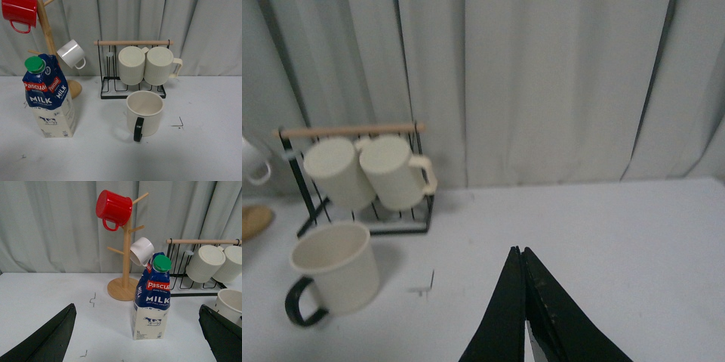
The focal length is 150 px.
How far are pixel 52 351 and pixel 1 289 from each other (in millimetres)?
595

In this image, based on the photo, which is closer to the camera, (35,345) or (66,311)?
(35,345)

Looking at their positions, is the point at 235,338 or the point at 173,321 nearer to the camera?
the point at 235,338

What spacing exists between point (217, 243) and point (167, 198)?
217mm

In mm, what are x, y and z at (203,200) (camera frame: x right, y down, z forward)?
(263, -235, 476)

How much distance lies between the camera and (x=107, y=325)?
40.4 cm

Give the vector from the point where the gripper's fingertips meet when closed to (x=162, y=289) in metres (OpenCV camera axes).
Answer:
(0.066, 0.008, 0.174)

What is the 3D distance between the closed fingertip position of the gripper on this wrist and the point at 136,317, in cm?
23.5

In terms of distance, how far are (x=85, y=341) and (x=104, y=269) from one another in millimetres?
313

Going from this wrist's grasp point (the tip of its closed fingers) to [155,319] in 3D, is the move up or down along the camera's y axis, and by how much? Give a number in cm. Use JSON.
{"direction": "down", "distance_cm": 7.5}

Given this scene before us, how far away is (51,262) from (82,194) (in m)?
0.288

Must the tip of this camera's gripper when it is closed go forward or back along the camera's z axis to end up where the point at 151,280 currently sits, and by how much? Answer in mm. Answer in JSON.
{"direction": "forward", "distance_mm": 170}

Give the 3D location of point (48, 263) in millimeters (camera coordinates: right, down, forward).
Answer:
(-283, -41, 590)

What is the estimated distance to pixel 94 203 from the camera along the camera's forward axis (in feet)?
1.538

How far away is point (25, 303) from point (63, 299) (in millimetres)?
117

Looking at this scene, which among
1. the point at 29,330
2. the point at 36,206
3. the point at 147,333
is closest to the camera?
the point at 147,333

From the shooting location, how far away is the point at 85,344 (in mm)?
355

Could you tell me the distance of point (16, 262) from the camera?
59.1 cm

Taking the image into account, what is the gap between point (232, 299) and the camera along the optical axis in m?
0.412

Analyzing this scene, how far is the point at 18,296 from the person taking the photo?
19.68 inches

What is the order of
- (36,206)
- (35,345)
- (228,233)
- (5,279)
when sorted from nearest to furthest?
(35,345)
(36,206)
(228,233)
(5,279)

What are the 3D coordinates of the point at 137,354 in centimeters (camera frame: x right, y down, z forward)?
(3.7, 18.1, 33.7)

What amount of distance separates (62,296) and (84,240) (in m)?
0.207

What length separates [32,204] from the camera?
0.456 meters

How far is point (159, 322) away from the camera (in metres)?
0.324

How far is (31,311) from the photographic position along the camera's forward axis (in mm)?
443

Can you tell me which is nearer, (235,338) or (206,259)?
(235,338)
